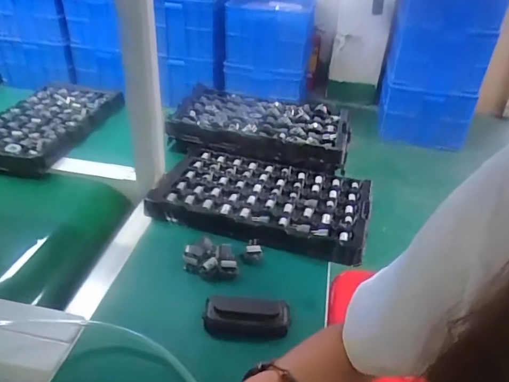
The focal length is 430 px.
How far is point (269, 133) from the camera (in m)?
0.897
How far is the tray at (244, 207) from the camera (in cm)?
76.1
